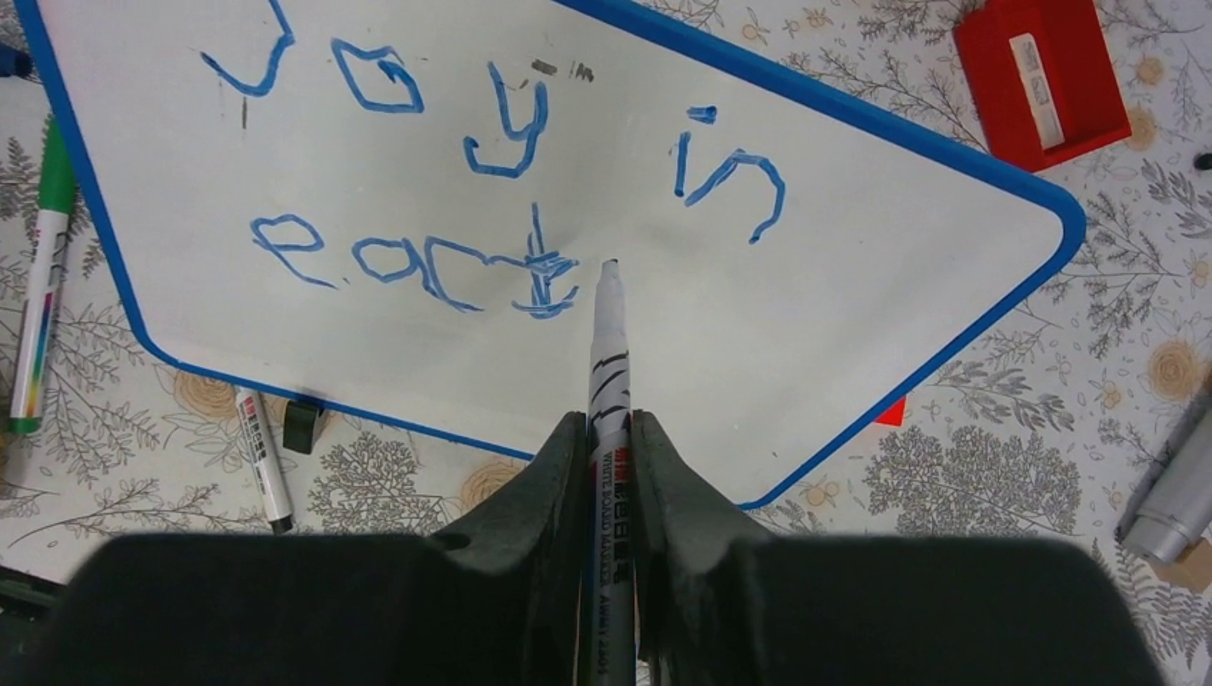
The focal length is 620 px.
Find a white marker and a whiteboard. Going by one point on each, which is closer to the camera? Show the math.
White marker: pixel (608, 599), depth ≈ 10.5 cm
Whiteboard: pixel (372, 167), depth ≈ 18.5 cm
Comparison: 10.5 < 18.5
Answer: white marker
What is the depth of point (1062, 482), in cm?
39.0
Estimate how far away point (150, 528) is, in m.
0.289
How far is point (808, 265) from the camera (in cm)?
19.9
